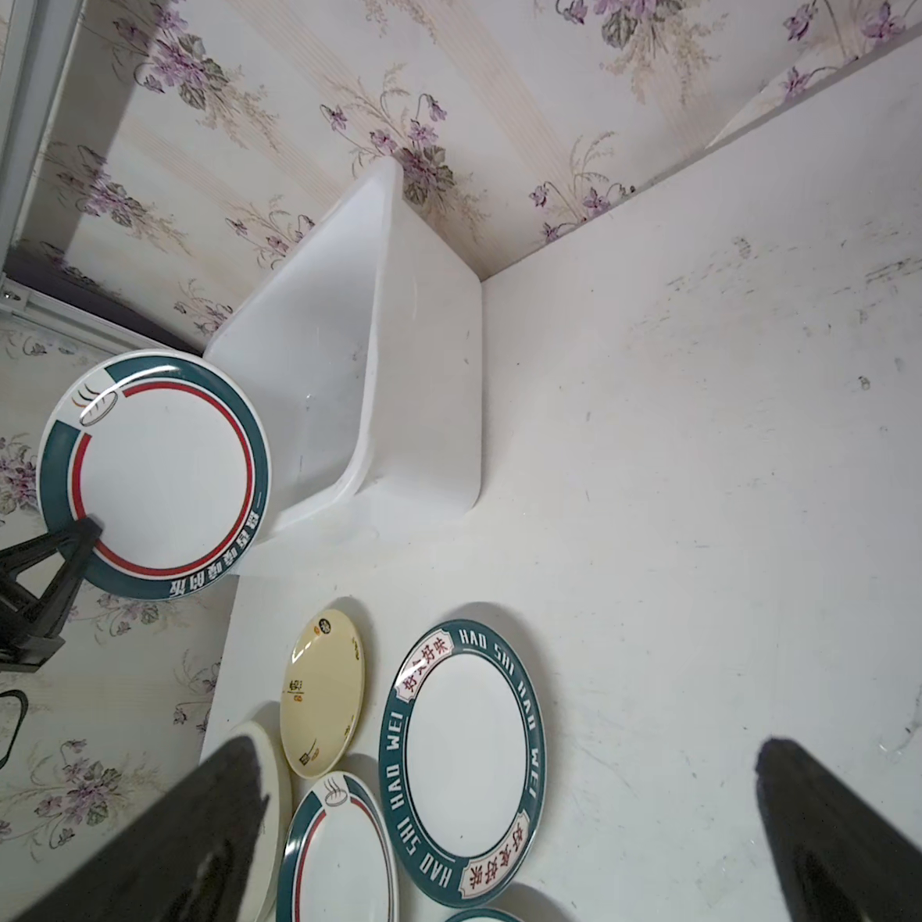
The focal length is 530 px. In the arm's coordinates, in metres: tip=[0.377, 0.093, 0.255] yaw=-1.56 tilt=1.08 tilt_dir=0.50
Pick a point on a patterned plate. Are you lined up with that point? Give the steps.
Patterned plate: at (152, 441)
Where the gripper would land if lowered vertically: (827, 739)
Offset right in the picture: about -0.380 m
Offset up in the picture: about 0.193 m
Picture right, in the arm's axes = (cos(yaw), sin(yaw)) = (cos(-1.56), sin(-1.56)) = (0.011, -1.000)
Picture up, in the arm's axes = (-sin(yaw), cos(yaw)) = (1.000, 0.011)
Move = offset right * picture right + offset up * picture up = -0.380 * (0.011, -1.000) + 0.193 * (1.000, 0.011) = (0.189, 0.382) m
Goal = tip + move = (0.377, 0.093) + (0.189, 0.382) = (0.566, 0.475) m
Distance to move = sqrt(0.189^2 + 0.382^2) = 0.426 m
Lined up (within 0.02 m)? 0.426 >= 0.02, so no
